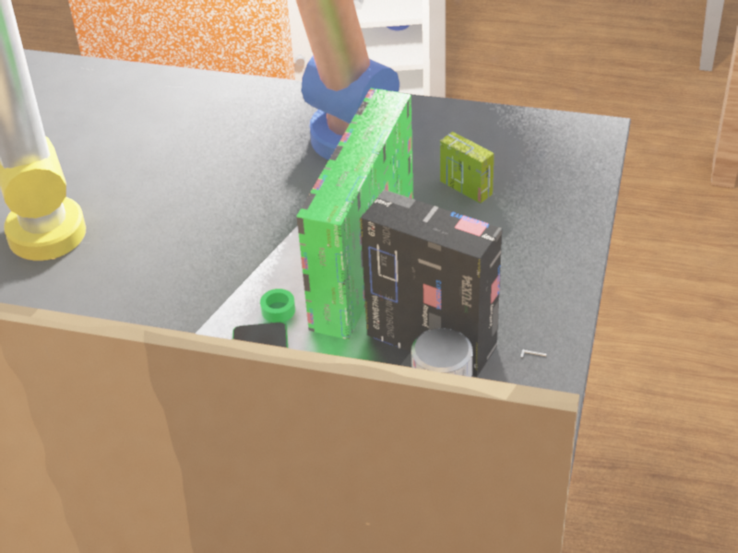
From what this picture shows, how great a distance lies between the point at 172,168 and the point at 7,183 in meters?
0.312

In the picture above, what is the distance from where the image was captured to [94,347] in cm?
118.2

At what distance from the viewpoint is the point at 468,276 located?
5.109 feet

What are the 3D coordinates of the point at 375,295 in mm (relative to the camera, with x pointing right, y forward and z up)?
(9, 1670, -25)

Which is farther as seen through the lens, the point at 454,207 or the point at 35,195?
the point at 454,207

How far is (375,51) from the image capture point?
11.031 feet

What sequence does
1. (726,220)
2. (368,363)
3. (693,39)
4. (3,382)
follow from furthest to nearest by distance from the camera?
(693,39)
(726,220)
(3,382)
(368,363)

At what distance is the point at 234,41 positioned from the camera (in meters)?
2.989

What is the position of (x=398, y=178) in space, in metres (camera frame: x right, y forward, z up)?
(0.042, 1.808, 0.139)

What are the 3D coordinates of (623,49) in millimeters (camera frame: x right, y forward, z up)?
(760, 3828, 680)

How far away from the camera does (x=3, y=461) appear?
4.451ft

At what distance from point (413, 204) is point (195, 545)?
0.504 metres

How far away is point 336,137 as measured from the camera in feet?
6.550

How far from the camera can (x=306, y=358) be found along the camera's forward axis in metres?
1.135

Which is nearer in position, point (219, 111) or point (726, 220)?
point (219, 111)

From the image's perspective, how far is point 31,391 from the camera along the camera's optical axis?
1254mm

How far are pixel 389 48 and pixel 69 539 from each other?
2166 mm

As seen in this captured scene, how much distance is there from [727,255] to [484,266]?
1783 millimetres

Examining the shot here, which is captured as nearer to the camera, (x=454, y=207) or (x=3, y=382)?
(x=3, y=382)

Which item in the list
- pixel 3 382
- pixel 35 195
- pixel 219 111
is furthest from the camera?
pixel 219 111

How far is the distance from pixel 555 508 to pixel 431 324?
1.659ft

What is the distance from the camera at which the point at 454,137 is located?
75.25 inches

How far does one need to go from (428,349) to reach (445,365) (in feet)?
0.107
